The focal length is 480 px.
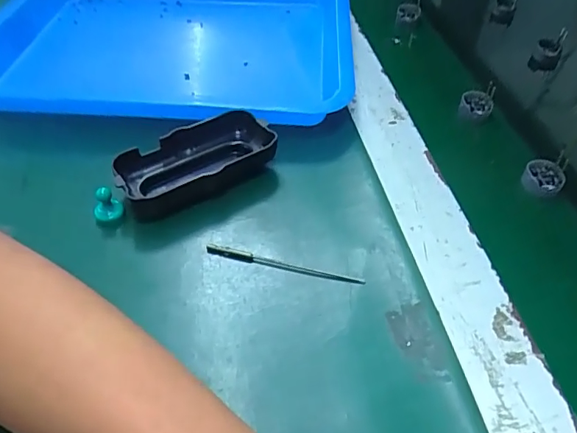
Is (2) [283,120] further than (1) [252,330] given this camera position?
Yes

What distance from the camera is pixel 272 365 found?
0.250 meters

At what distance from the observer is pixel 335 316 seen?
26.8cm

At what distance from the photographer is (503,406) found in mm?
236

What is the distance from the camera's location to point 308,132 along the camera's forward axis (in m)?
0.393

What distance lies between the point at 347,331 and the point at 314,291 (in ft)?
0.104

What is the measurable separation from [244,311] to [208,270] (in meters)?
0.037

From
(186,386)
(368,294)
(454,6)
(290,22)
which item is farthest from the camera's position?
(454,6)

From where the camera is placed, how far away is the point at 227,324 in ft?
0.878

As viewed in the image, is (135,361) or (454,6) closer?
(135,361)

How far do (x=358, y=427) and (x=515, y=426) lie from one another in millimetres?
76

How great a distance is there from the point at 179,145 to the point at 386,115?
175 mm

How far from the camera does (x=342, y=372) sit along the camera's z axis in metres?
0.246

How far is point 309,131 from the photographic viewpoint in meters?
0.395

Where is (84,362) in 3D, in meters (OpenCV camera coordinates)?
(-0.080, 0.057, 0.188)

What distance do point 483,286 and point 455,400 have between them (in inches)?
3.15

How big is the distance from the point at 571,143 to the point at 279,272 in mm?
1111

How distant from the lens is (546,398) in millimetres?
239

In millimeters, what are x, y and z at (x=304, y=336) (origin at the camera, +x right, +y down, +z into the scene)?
(9, 65, 261)

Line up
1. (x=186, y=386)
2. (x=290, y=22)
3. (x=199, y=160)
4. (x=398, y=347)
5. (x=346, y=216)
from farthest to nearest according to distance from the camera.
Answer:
1. (x=290, y=22)
2. (x=199, y=160)
3. (x=346, y=216)
4. (x=398, y=347)
5. (x=186, y=386)

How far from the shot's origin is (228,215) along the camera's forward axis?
1.069 feet

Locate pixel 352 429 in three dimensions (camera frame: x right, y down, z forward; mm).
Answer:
(30, 100, 226)

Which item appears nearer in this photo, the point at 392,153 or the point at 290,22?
the point at 392,153
